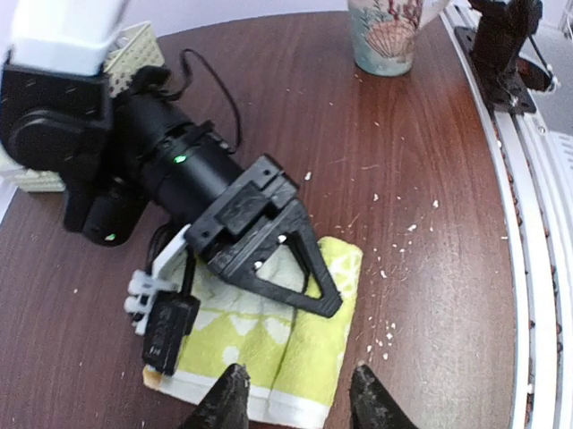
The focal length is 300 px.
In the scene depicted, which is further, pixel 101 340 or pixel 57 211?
pixel 57 211

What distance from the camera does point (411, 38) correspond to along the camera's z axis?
0.912 feet

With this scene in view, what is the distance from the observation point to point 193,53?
43.1 cm

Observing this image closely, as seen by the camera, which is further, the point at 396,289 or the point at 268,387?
the point at 396,289

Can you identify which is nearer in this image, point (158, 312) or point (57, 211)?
point (158, 312)

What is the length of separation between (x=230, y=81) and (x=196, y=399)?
1.202 ft

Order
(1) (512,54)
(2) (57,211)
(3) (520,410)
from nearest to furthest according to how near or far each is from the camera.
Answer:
(3) (520,410) < (1) (512,54) < (2) (57,211)

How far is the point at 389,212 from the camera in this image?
0.798 feet

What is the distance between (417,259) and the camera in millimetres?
221

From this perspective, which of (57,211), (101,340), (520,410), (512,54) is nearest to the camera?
(520,410)

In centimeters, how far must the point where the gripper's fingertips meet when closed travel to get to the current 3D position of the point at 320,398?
9.6

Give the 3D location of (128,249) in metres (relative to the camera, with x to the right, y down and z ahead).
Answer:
(-0.166, 0.026, 0.270)

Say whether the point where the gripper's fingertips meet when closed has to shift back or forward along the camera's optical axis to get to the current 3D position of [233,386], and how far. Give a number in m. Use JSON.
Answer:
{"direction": "back", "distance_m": 0.017}

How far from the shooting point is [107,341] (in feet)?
0.751

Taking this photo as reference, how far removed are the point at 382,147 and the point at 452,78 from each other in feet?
0.523

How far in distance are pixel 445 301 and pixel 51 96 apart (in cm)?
28.0

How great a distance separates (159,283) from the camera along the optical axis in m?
0.162

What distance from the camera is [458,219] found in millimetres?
229

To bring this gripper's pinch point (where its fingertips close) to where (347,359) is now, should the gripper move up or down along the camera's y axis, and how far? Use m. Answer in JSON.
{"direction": "down", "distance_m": 0.044}

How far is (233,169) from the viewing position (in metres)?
0.177

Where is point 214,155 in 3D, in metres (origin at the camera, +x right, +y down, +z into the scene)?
(-0.048, -0.041, 0.174)

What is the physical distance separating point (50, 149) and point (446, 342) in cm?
27.6

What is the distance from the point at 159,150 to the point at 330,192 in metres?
0.148

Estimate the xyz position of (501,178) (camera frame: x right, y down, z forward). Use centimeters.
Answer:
(19.8, -4.3, 23.8)

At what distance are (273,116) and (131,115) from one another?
181 mm

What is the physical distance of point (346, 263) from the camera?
20.4 cm

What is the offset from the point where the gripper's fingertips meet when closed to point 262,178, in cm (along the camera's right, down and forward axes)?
(-1.8, -7.7, 6.8)
